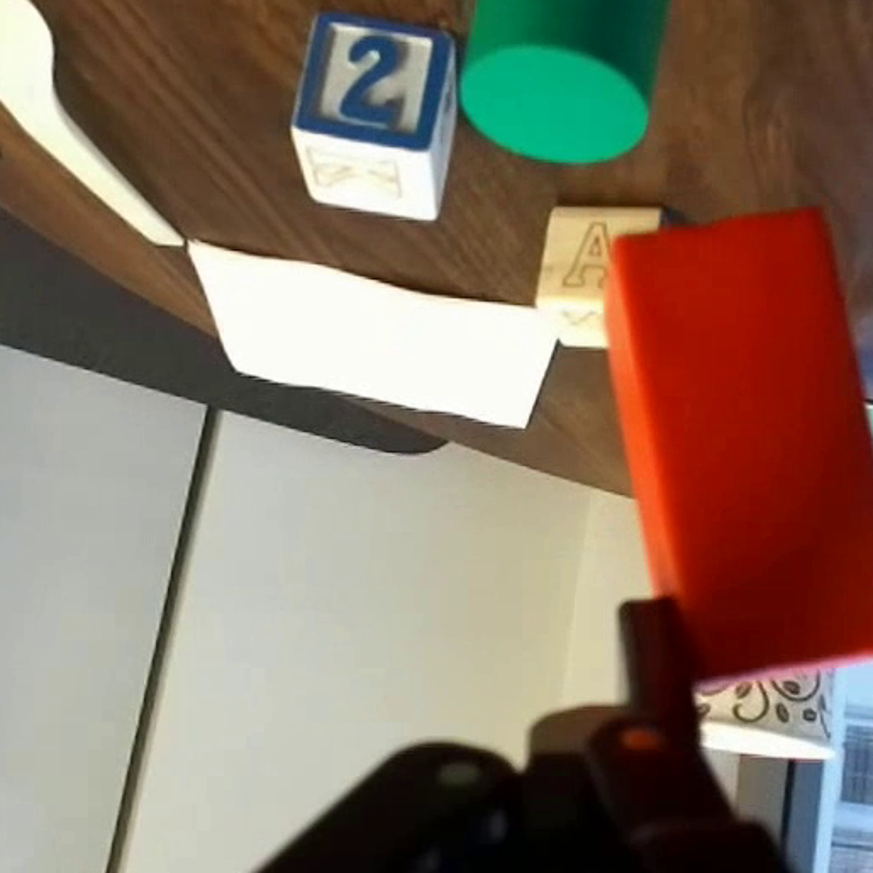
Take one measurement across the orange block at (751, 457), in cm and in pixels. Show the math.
Actual span ≈ 5.9 cm
Edge pixels: (703, 227), (796, 666)
Span in pixels = sqrt((796 - 703)^2 + (666 - 227)^2) = 449 px
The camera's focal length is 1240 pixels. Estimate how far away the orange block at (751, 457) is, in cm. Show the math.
Distance = focal length * actual span / span in pixels = 1240 * 5.9 / 449 = 16.3 cm
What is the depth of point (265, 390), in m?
1.550
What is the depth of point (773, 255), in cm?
16.4
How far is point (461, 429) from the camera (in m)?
0.548
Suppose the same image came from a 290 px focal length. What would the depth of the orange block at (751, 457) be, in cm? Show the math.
Distance = focal length * actual span / span in pixels = 290 * 5.9 / 449 = 3.8 cm
